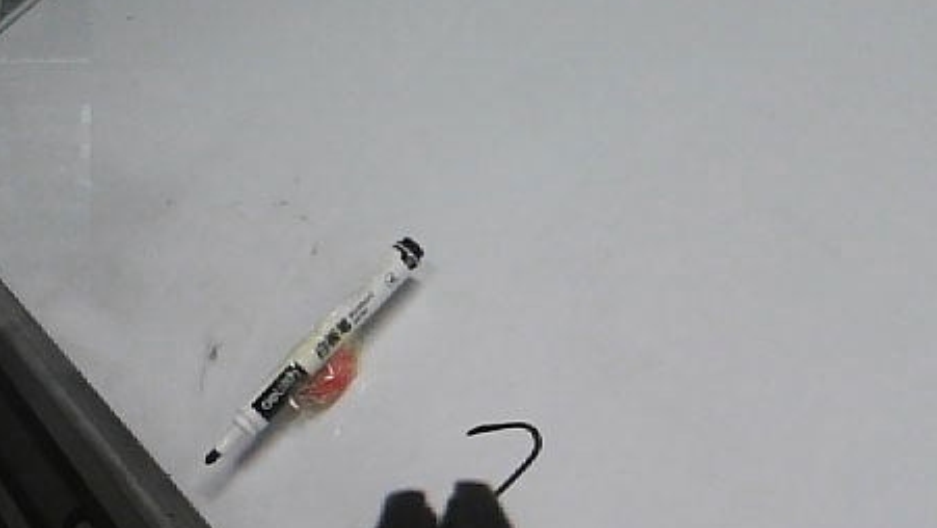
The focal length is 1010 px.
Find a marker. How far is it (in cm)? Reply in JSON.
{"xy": [347, 319], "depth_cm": 45.7}
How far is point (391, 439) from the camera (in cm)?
43.4
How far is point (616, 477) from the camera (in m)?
0.378
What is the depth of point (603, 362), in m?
0.411
